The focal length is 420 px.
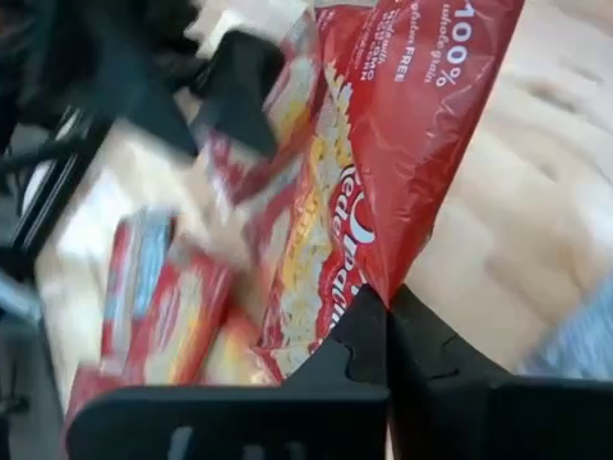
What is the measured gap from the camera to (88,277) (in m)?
0.562

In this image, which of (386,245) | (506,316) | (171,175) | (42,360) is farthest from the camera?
(42,360)

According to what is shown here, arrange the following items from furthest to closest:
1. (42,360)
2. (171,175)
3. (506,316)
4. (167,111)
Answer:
(42,360) → (171,175) → (506,316) → (167,111)

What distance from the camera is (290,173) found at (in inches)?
14.18

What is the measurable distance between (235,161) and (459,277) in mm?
251

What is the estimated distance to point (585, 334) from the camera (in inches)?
7.45

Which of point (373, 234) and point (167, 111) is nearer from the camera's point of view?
point (373, 234)

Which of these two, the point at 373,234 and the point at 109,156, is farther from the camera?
the point at 109,156

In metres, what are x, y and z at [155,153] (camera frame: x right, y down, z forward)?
(-0.185, -0.094, 0.518)

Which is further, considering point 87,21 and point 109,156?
point 109,156

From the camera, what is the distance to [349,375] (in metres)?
0.060

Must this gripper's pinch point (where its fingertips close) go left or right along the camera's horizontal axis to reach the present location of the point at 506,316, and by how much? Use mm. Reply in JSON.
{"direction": "right", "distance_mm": 97}

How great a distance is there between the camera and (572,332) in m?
0.196

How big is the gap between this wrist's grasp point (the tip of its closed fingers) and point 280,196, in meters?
0.264

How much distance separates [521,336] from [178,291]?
293 millimetres

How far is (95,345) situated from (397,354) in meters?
0.527

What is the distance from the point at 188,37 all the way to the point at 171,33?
1.1 centimetres

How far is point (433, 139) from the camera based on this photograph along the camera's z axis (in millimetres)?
88

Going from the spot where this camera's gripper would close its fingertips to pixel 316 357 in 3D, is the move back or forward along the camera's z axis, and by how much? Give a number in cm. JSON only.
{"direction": "back", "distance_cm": 4.1}

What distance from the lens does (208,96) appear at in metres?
0.259

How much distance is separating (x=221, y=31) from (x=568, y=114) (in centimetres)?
39.5

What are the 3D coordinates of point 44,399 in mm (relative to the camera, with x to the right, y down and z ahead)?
(-342, 222, 555)

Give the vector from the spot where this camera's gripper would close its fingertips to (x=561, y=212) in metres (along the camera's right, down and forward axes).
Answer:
(0.125, -0.029, 0.111)

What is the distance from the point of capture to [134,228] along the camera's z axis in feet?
1.541

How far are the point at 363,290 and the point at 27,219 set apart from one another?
74.4 cm

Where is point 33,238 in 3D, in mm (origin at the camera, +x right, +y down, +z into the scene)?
(-426, 13, 669)

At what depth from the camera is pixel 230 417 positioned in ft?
0.110
